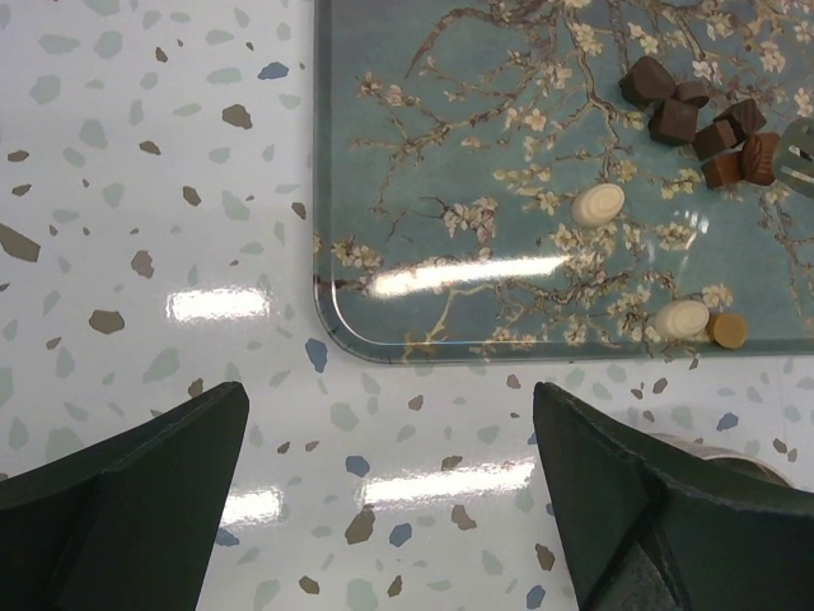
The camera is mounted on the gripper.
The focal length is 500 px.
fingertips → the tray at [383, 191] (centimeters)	19.8
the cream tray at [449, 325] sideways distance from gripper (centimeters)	no cream tray visible
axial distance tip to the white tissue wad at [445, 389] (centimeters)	no white tissue wad in view
